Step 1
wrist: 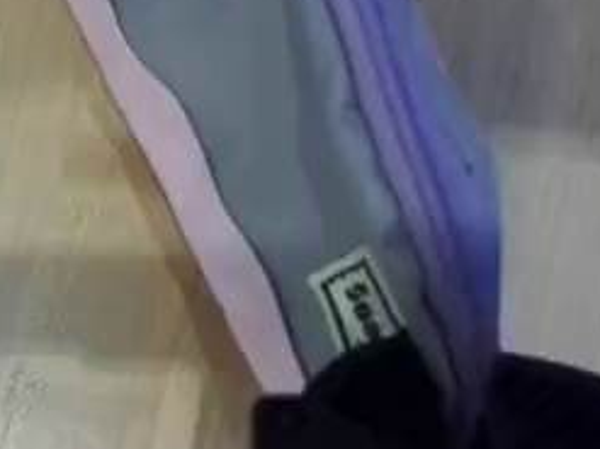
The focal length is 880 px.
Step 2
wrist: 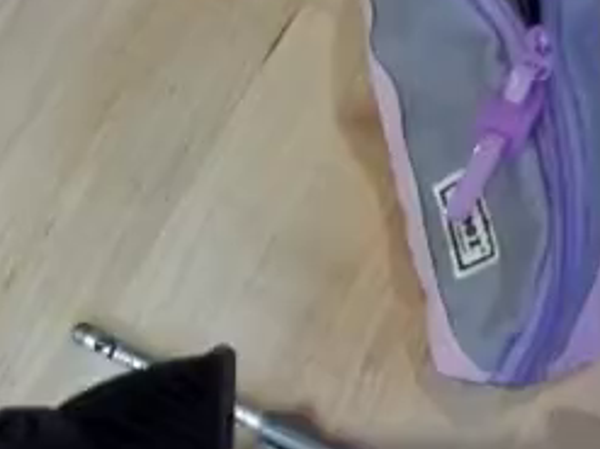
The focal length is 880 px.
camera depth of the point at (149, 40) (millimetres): 450
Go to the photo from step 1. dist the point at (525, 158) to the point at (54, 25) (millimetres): 152
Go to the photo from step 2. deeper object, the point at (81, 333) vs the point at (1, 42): point at (1, 42)
